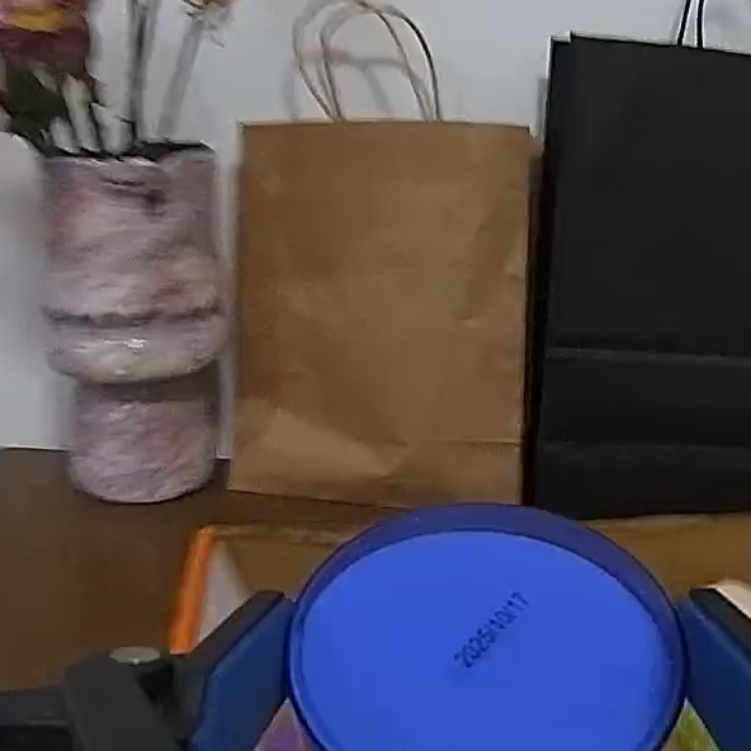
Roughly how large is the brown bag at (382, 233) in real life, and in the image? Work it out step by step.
Physical size ≈ 35.2 cm
Endpoints: (371, 502), (392, 8)
Apparent size = √((392 − 371)² + (502 − 8)²) = 494 px
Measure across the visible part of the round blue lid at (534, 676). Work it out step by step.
Physical size ≈ 6.0 cm
Endpoints: (289, 676), (681, 676)
Apparent size = 681 − 289 = 392 px
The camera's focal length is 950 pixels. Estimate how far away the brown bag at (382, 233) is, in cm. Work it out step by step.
Distance = focal length × physical size ÷ apparent size = 950 × 35.2 ÷ 494 = 67.7 cm
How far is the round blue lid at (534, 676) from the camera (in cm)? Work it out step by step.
Distance = focal length × physical size ÷ apparent size = 950 × 6.0 ÷ 392 = 14.5 cm
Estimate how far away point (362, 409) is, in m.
0.649
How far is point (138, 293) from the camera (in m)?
0.576
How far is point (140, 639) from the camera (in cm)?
47.4
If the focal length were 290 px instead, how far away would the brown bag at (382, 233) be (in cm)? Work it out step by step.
Distance = focal length × physical size ÷ apparent size = 290 × 35.2 ÷ 494 = 20.7 cm
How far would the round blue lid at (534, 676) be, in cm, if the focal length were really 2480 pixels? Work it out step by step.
Distance = focal length × physical size ÷ apparent size = 2480 × 6.0 ÷ 392 = 38.0 cm
